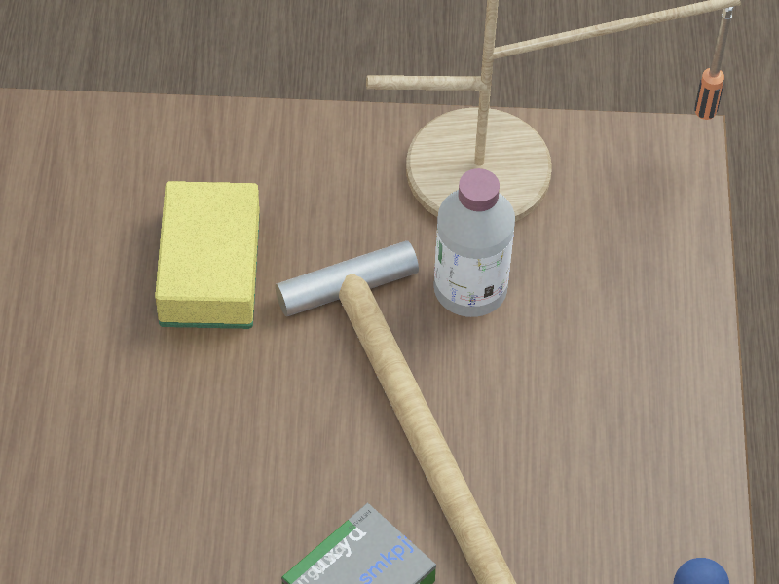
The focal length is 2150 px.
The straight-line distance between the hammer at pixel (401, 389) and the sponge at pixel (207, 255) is 0.19m.
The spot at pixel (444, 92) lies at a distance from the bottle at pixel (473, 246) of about 1.39m.
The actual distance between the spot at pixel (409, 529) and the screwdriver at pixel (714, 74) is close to 0.43m.
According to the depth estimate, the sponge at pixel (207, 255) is 1.65m from the camera.
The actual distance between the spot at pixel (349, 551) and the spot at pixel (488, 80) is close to 0.38m.
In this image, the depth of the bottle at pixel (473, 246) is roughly 1.60m.
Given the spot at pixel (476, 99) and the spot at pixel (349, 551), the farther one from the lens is the spot at pixel (476, 99).
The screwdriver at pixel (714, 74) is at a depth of 1.67m.
